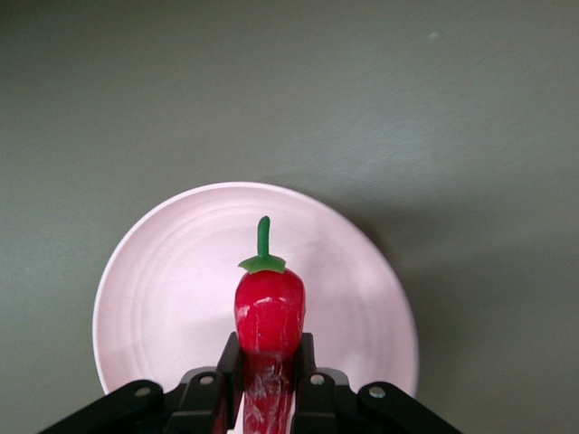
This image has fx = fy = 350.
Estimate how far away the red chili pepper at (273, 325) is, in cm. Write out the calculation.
True size ≈ 2.6 cm
Endpoints: (236, 325), (302, 325)
Size in pixels = 302 - 236 = 66 px
Depth = focal length · true size / size in pixels = 350 · 2.6 / 66 = 13.8 cm
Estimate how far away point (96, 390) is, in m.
0.255
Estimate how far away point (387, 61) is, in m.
0.204
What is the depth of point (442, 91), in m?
0.200
